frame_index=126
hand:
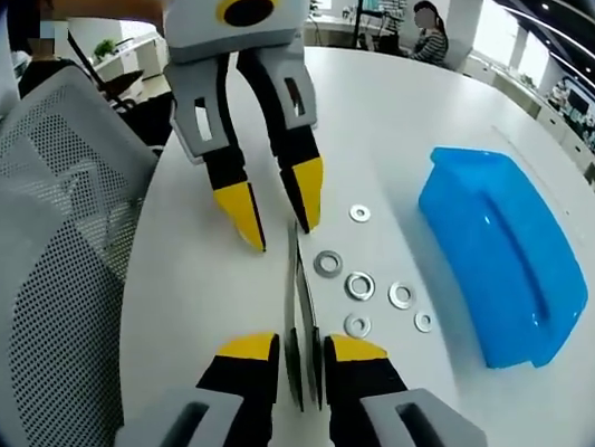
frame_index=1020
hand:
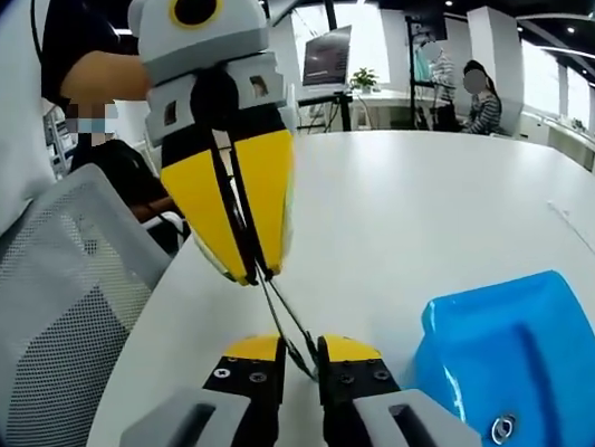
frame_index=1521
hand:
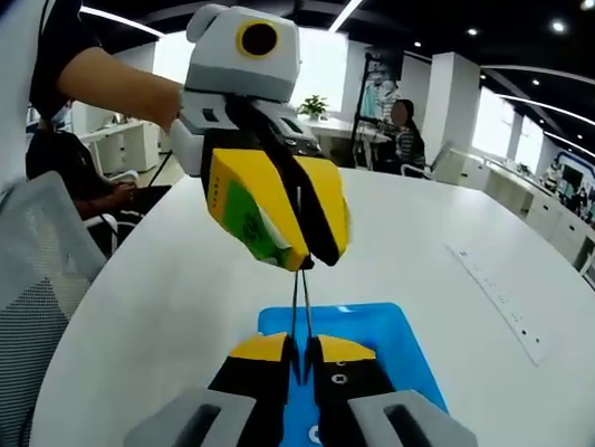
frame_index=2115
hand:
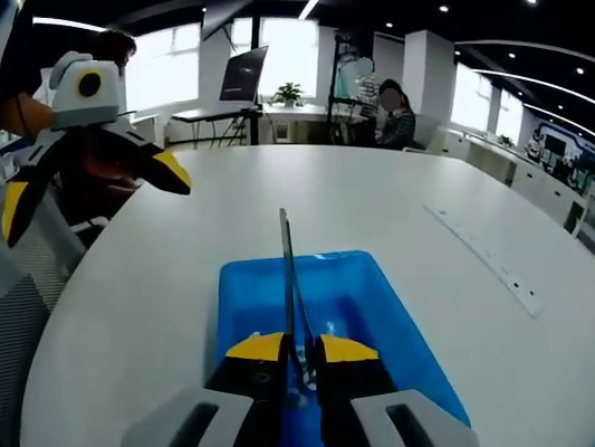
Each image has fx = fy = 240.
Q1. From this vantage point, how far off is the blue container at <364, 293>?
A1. roughly 18.9 centimetres

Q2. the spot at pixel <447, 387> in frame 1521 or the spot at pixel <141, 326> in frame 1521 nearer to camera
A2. the spot at pixel <447, 387> in frame 1521

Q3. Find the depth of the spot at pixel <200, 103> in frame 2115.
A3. roughly 386.4 centimetres

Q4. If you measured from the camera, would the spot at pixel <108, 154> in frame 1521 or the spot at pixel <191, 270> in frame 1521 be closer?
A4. the spot at pixel <191, 270> in frame 1521

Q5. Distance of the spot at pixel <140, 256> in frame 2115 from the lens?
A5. roughly 24.8 centimetres

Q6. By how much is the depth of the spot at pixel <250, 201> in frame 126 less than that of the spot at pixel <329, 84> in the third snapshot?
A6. 375.0 centimetres

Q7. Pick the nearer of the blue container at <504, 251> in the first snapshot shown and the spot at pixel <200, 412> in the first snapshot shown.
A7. the spot at pixel <200, 412> in the first snapshot shown

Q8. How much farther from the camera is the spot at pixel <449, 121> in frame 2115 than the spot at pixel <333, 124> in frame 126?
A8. 326.3 centimetres

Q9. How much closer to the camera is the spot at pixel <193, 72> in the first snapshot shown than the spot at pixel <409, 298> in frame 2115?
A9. 10.9 centimetres

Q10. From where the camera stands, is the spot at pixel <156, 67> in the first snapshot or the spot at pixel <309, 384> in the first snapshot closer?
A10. the spot at pixel <309, 384> in the first snapshot

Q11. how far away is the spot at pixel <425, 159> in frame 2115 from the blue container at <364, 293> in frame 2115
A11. roughly 77.1 centimetres

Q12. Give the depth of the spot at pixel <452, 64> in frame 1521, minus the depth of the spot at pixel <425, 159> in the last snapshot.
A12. 193.9 centimetres

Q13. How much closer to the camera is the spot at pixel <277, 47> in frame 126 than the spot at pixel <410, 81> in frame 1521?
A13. 360.4 centimetres

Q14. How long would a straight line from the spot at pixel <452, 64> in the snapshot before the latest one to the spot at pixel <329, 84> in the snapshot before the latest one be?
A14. roughly 236.6 centimetres

